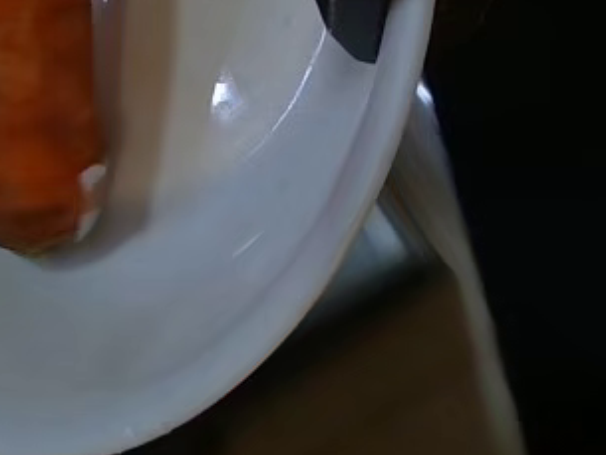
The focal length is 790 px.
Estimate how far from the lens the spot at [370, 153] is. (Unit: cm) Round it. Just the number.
8
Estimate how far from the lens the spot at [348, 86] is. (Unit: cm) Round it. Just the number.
11
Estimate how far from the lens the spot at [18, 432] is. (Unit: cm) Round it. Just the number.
12
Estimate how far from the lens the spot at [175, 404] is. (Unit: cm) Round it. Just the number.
10
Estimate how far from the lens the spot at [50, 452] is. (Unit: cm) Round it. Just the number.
11
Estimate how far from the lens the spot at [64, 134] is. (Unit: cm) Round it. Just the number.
13
